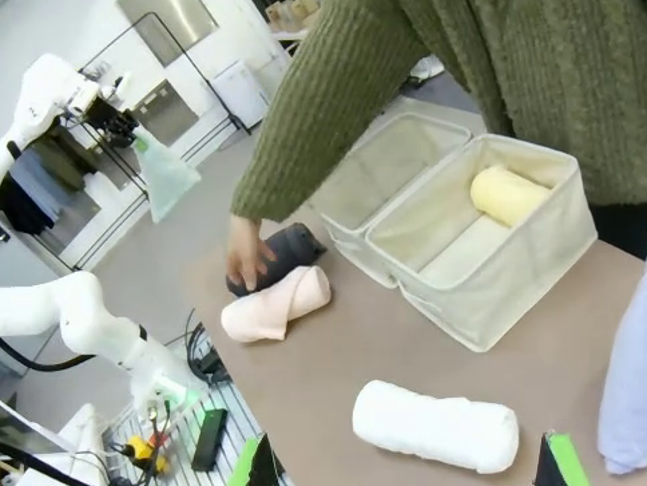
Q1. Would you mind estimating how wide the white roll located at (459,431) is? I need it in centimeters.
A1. 7.5 centimeters

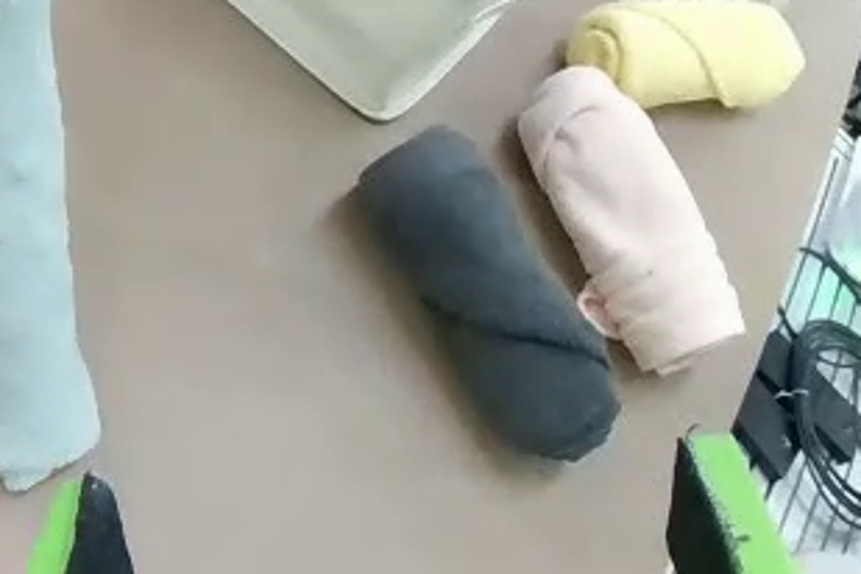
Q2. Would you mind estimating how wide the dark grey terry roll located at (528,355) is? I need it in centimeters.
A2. 7.2 centimeters

